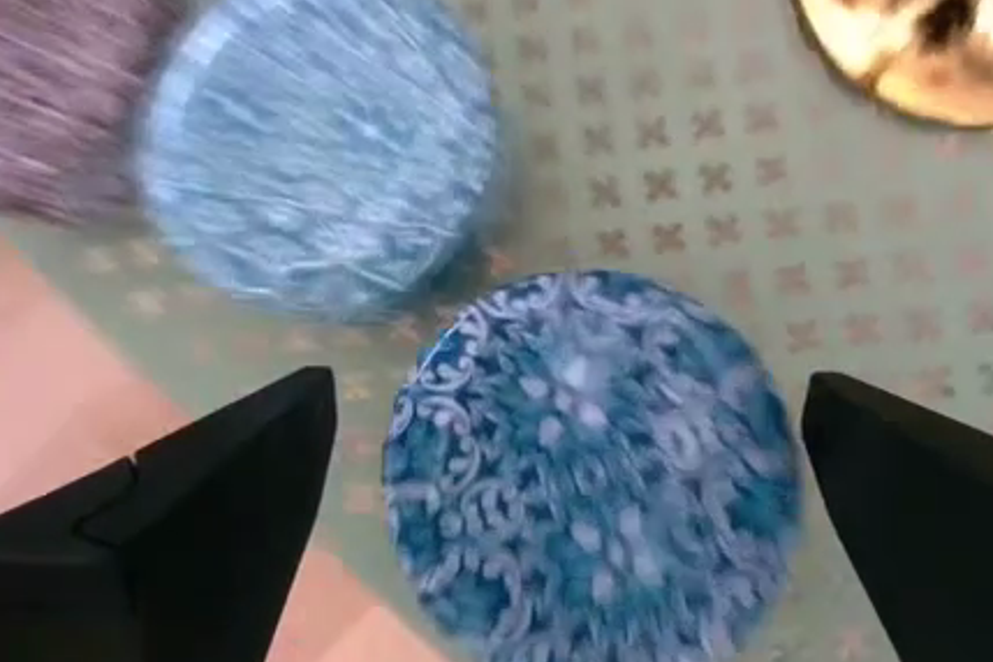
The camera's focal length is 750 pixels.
<question>Determine if the end effector, advanced 70 mm along its pointing direction, would still be short of the purple disc at pixel (1, 68). Write 1 for yes and 0 for no.</question>
<answer>0</answer>
<question>By how much, and which way, is the blue patterned disc at pixel (589, 461) off to the side of the gripper? Tell me briefly.</question>
<answer>Something like 3 mm to the right.</answer>
<question>How far in front of the end effector tip, along its axis, is the lighter blue disc at pixel (318, 140)? Tell me briefly.</question>
<answer>About 25 mm, forward only.</answer>
<question>Measure the sideways offset of the lighter blue disc at pixel (318, 140) from the jaws. Tell me briefly.</question>
<answer>Should be 39 mm to the left.</answer>
<question>depth from camera for the blue patterned disc at pixel (589, 461)
Answer in a sentence.</question>
<answer>It's roughly 109 mm from the lens.</answer>
